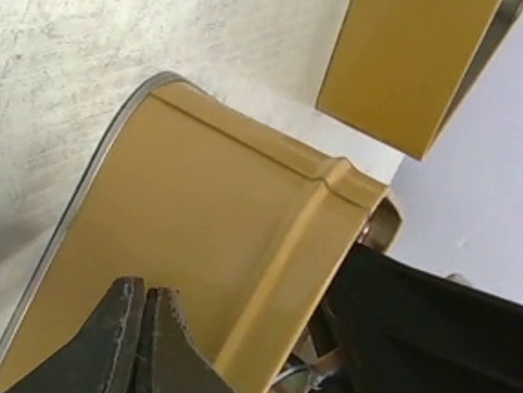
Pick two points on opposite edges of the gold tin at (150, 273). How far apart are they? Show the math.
Actual size ≈ 5.6 cm
Edge pixels: (65, 232), (294, 344)
Size in pixels = √((294 − 65)² + (344 − 232)²) = 255 px
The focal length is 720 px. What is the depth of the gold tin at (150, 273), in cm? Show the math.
Depth = focal length × actual size ÷ size in pixels = 720 × 5.6 ÷ 255 = 15.8 cm
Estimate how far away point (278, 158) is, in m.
0.146
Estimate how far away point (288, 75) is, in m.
0.257
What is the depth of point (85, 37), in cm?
13.3
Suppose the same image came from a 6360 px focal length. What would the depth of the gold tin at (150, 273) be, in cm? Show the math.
Depth = focal length × actual size ÷ size in pixels = 6360 × 5.6 ÷ 255 = 139.7 cm
